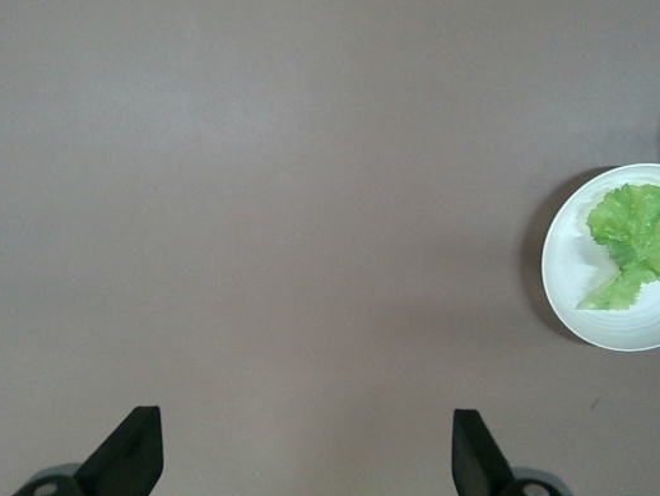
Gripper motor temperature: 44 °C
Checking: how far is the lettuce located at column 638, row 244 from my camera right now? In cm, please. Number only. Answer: 58
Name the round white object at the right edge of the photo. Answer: It is a white plate, partly cut off by the edge of the photo.
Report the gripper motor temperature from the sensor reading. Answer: The gripper motor temperature is 44 °C.
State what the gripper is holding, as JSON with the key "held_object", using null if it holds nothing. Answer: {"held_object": null}
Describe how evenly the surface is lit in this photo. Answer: The lighting is soft but slightly uneven, with faint brighter patches and some shadows on the surface.
